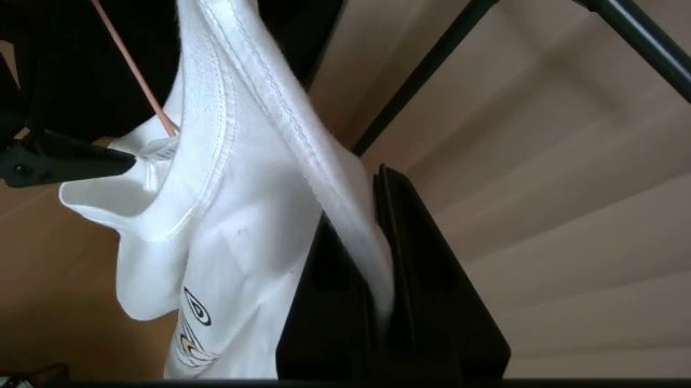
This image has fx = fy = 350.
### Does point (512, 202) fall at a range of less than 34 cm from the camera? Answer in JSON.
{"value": false}

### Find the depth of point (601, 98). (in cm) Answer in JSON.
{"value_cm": 50.7}

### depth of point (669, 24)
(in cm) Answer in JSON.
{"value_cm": 41.6}

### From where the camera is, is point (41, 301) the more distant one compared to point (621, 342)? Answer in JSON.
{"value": true}

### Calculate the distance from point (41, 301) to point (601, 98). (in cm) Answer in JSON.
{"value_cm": 138.1}

